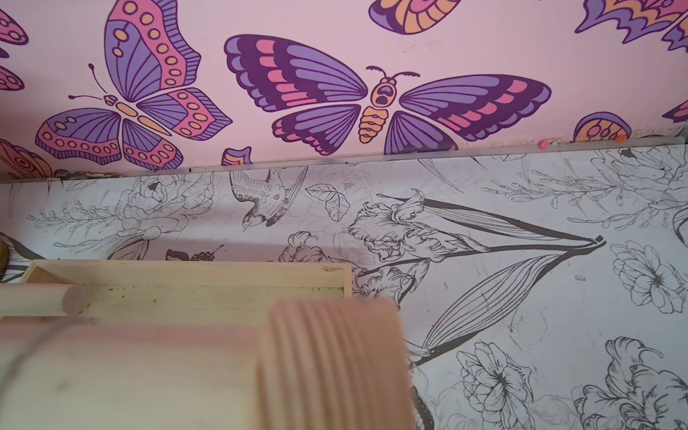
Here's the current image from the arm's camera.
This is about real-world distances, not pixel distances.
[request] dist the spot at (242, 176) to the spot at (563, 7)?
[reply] 397 millimetres.
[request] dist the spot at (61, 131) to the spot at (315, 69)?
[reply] 372 millimetres.
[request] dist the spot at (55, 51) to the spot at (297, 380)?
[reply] 457 millimetres.
